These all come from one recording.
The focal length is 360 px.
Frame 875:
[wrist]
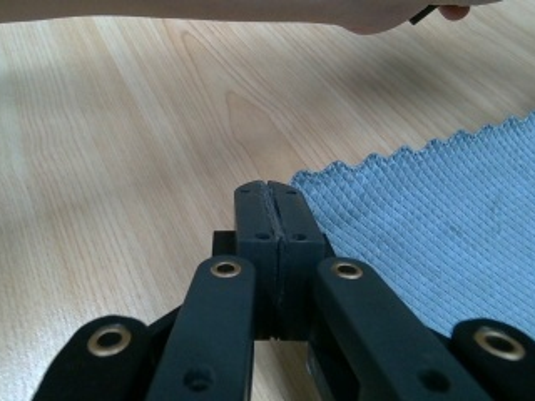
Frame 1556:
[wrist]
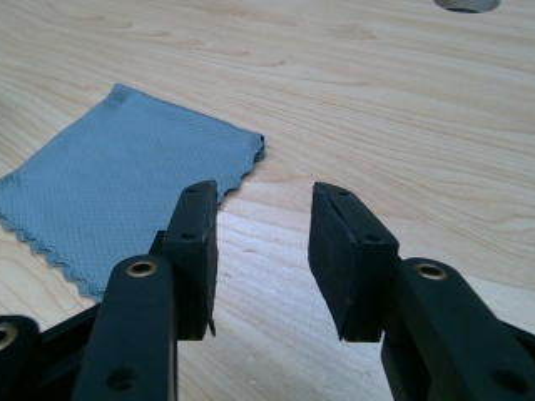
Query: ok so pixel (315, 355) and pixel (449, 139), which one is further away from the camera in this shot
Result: pixel (449, 139)
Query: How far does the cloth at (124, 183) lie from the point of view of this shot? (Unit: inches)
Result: 7.9
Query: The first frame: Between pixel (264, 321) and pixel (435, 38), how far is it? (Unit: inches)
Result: 9.3
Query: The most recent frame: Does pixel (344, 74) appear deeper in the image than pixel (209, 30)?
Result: No.
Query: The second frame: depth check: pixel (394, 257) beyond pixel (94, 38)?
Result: No.
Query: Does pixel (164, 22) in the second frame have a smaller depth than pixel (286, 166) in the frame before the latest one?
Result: No.
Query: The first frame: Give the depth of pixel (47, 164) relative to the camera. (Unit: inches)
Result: 6.0
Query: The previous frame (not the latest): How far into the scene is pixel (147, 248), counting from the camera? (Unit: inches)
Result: 5.5
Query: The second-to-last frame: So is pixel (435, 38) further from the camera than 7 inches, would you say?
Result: Yes.
